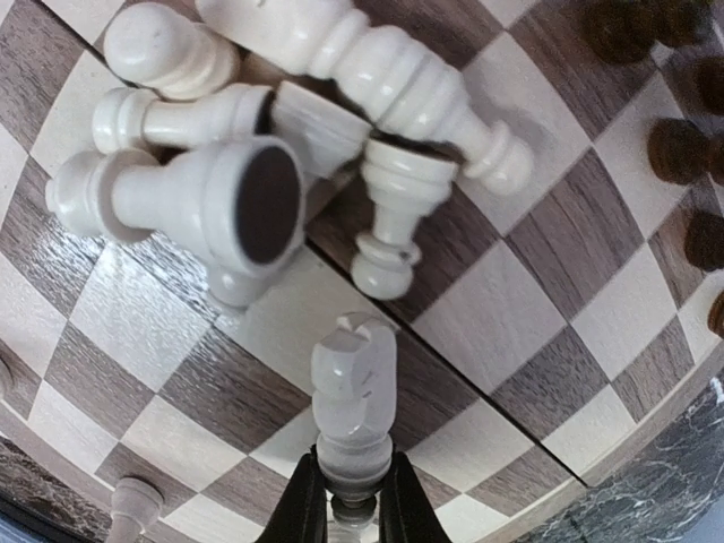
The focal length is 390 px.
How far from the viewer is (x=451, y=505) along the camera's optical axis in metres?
0.109

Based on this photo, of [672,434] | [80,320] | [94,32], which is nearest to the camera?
[94,32]

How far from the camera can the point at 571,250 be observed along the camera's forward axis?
0.078 metres

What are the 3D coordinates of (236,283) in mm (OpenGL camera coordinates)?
(-20, -2, -65)

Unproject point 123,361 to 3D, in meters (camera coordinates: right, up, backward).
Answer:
(-0.059, -0.023, -0.086)

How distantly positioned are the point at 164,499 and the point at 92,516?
4.39 inches

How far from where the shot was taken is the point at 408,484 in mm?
73

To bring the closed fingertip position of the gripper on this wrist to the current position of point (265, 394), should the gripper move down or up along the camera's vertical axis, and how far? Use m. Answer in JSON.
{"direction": "up", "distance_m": 0.022}

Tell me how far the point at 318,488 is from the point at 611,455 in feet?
0.349

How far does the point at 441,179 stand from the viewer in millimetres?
58

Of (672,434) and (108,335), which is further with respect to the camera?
(672,434)

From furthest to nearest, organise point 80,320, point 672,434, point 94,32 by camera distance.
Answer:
point 672,434 > point 80,320 > point 94,32

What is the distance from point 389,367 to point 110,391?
0.078m

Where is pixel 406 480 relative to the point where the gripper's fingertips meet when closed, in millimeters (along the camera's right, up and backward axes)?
(11, 8, 19)

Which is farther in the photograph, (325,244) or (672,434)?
(672,434)

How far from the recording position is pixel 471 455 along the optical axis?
10.0cm

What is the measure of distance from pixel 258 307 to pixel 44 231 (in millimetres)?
57

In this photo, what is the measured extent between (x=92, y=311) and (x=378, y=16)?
0.092m

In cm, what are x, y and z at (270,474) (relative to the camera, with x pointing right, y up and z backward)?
(-2.3, -5.9, -10.1)

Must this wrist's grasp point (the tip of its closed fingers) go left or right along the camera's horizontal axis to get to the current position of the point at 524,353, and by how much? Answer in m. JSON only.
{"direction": "right", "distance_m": 0.042}

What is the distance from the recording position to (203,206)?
0.136 ft

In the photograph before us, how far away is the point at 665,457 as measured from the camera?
0.152m

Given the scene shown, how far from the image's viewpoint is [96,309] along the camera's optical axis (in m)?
0.081

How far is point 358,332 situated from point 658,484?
0.242 meters

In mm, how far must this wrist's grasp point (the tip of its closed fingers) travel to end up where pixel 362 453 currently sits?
26

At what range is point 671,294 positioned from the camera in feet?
0.276

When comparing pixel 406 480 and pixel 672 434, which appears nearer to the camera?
pixel 406 480
